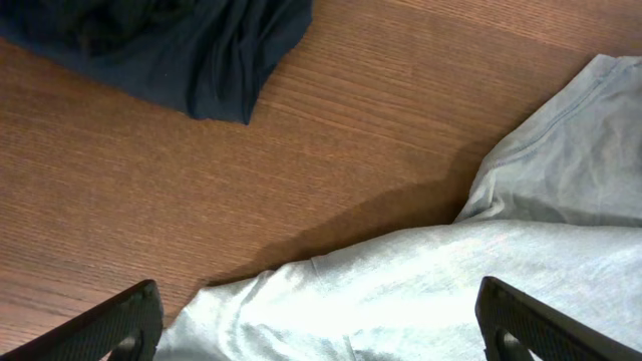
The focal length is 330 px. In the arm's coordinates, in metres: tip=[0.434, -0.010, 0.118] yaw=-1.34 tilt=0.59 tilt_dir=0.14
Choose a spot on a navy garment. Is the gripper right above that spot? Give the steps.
Navy garment: pixel (188, 53)
Spot straight below the gripper: (308, 254)
Error right in the image ≈ -0.074 m
Error up in the image ≈ 0.121 m
Image right, in the arm's axes = (cos(yaw), sin(yaw)) = (cos(-1.34), sin(-1.34)) = (0.229, -0.973)
Image up, in the arm's axes = (-sin(yaw), cos(yaw)) = (0.973, 0.229)
Move = error right * image right + error up * image up = -0.074 * (0.229, -0.973) + 0.121 * (0.973, 0.229) = (0.101, 0.100) m
New position = tip + move = (0.434, -0.010) + (0.101, 0.100) = (0.535, 0.090) m
Length of the move = sqrt(0.101^2 + 0.100^2) = 0.142 m
Lined up (within 0.02 m)? 0.142 >= 0.02, so no
